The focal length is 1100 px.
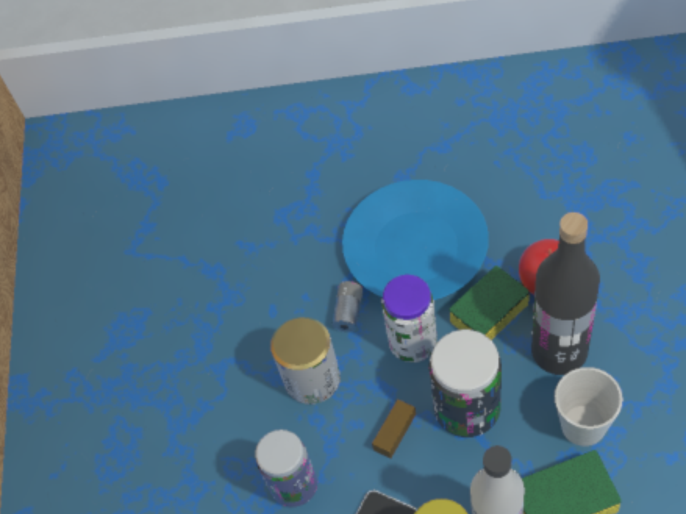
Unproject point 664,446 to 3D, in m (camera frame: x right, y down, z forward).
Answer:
(0.406, 0.239, 1.353)

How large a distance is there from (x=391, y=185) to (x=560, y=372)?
37.4 cm

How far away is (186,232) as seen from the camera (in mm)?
1615

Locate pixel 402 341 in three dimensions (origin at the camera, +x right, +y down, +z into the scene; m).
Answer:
(0.076, 0.108, 1.407)

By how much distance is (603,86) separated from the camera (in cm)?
167.0

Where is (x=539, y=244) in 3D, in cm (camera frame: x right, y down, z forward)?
(26.1, -1.7, 145.3)

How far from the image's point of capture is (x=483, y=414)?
1.338 metres

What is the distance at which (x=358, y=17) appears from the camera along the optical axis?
1635mm

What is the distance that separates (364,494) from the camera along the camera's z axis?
1.370 meters

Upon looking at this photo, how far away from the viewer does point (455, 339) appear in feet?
4.297

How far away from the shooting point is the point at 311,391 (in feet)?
4.623

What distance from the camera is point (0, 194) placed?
1.604 m

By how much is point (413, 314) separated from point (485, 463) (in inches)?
10.65

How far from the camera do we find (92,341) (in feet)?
5.041
